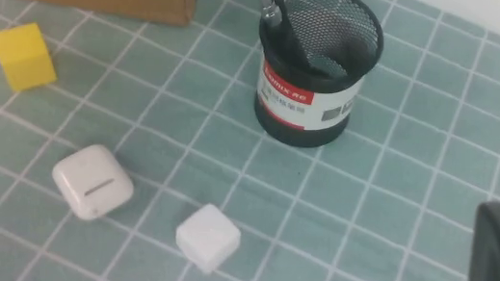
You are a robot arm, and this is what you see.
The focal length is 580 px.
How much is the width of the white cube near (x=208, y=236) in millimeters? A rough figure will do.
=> 44 mm
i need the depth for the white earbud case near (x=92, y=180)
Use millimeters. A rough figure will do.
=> 448 mm
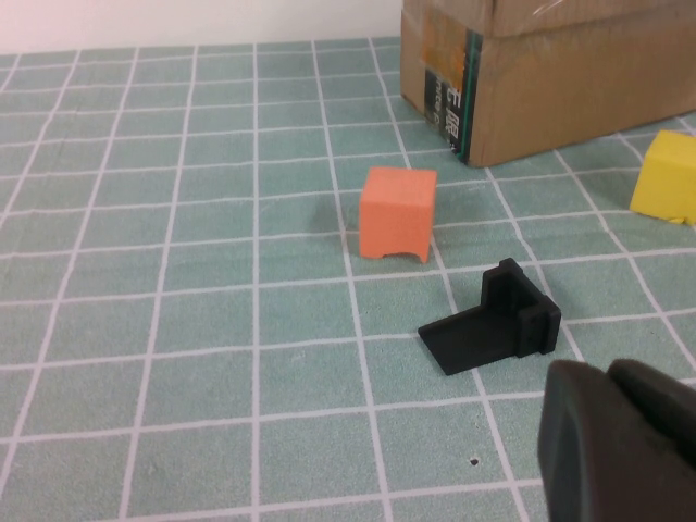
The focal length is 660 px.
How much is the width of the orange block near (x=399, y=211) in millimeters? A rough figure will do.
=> 37 mm
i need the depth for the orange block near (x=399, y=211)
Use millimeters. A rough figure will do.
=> 328 mm
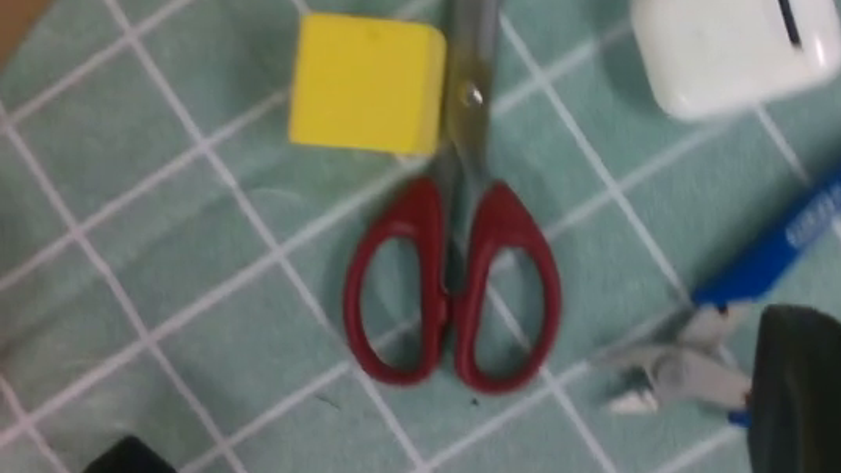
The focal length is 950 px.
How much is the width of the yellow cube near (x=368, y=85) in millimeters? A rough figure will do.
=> 39 mm
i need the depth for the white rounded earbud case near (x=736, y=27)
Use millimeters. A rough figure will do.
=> 254 mm
